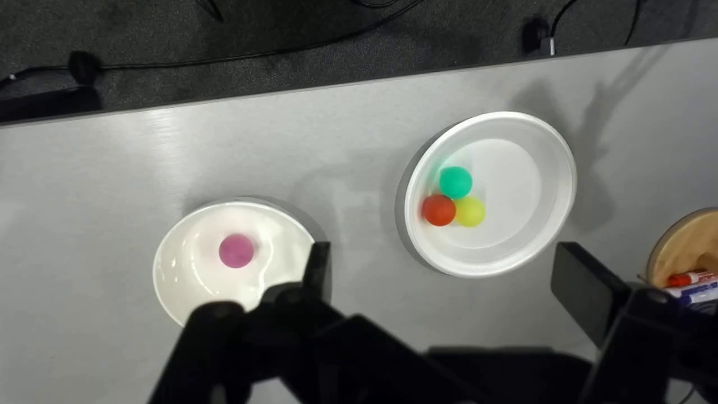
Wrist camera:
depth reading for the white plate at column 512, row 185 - 21.1 inches
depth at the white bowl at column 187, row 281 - 18.6 inches
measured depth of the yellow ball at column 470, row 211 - 20.0 inches
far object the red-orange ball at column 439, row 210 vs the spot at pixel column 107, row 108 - the spot at pixel column 107, row 108
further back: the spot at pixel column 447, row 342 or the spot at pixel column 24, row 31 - the spot at pixel column 24, row 31
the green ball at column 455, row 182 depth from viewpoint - 19.5 inches
